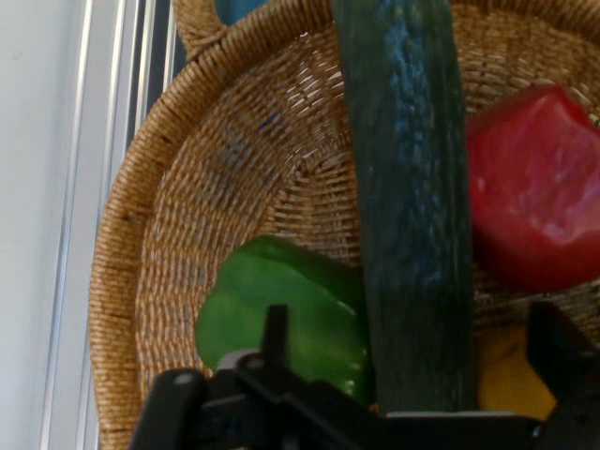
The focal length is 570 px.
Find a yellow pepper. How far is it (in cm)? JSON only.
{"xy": [506, 374], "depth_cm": 20.7}
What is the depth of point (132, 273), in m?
0.27
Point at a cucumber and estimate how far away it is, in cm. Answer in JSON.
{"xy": [412, 216], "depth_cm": 18.4}
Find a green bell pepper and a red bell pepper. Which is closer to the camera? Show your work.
Green bell pepper: at (321, 328), depth ≈ 22.4 cm
Red bell pepper: at (538, 187), depth ≈ 19.7 cm
Comparison: 19.7 < 22.4
Answer: red bell pepper
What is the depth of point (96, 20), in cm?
41.9
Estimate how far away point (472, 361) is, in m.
0.20
